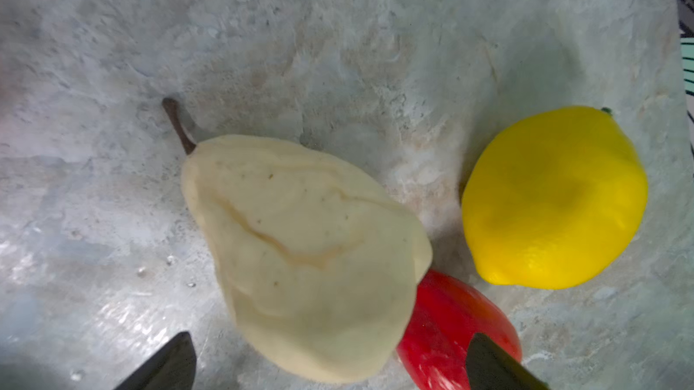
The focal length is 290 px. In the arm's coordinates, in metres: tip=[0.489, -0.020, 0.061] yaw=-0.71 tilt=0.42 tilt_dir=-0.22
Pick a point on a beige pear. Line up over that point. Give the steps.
Beige pear: pixel (303, 253)
Spot straight below the gripper: (292, 261)
Offset right in the image ≈ -0.011 m, after correcting for the viewing angle (in raw pixels, the point is right of the landing spot)
Offset up in the image ≈ 0.037 m
Image right, in the arm's axes = (cos(yaw), sin(yaw)) = (cos(-0.71), sin(-0.71)) = (0.758, -0.652)
Image up, in the arm's axes = (-sin(yaw), cos(yaw)) = (0.652, 0.758)
Move = offset right · image right + offset up · image up = -0.011 · (0.758, -0.652) + 0.037 · (0.652, 0.758) = (0.016, 0.035) m
Goal = tip + move = (0.489, -0.020) + (0.016, 0.035) = (0.505, 0.015) m
Length of the move = √(0.016² + 0.035²) = 0.038 m
Already lined up (within 0.02 m)? 0.038 ≥ 0.02, so no
